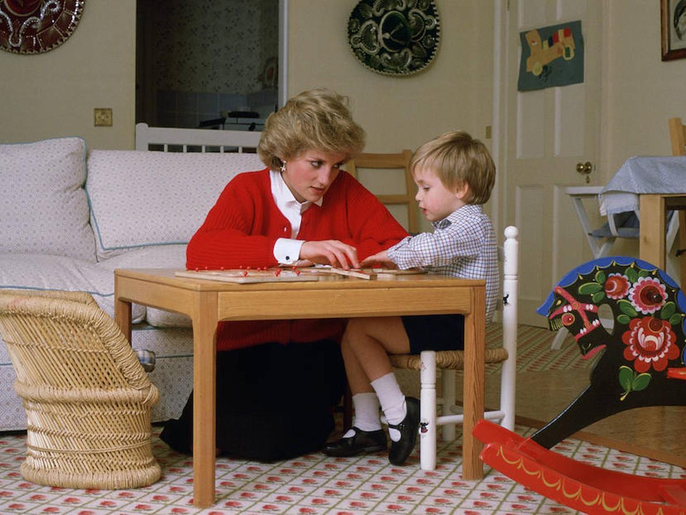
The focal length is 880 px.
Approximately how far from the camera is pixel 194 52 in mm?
7332

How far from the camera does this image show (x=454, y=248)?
207 centimetres

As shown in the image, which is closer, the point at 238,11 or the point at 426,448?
the point at 426,448

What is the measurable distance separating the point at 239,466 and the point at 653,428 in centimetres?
122

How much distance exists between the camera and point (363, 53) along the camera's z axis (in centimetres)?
546

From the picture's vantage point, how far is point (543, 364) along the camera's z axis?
3818 mm

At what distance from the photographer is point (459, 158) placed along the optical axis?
84.4 inches

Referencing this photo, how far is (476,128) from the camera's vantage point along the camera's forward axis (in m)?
5.74

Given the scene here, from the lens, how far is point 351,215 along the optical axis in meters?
2.45

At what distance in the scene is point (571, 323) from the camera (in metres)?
1.71

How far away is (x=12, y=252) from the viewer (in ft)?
9.40

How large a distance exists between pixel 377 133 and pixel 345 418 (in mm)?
3320

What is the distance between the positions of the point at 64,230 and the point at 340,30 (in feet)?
9.65

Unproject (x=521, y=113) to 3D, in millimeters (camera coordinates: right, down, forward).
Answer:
(1091, -884, 5414)

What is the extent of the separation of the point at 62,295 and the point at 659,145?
3.45 meters

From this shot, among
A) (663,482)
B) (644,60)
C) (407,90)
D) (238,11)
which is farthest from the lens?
(238,11)

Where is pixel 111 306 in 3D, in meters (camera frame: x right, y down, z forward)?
(-0.65, 0.14, 2.48)

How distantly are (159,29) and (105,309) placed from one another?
526 centimetres

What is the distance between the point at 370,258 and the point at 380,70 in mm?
3530

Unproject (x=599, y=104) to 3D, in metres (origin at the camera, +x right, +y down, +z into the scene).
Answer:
(1.42, -0.85, 4.90)

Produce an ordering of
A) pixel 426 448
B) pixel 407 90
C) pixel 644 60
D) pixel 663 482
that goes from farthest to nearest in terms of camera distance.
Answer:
pixel 407 90, pixel 644 60, pixel 426 448, pixel 663 482

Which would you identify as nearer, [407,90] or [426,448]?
[426,448]

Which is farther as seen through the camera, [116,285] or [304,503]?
[116,285]
